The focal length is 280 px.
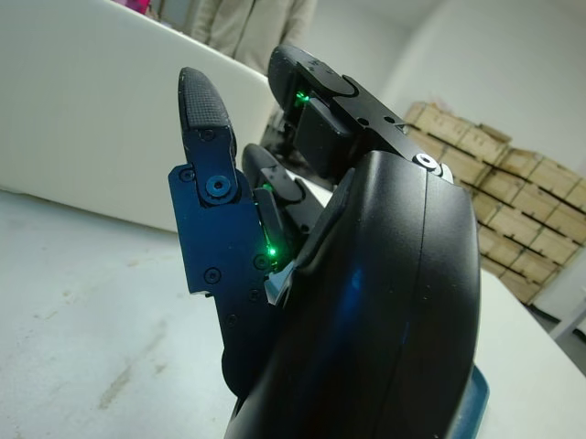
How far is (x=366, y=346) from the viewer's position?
0.051 metres

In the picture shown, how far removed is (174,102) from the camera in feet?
0.748
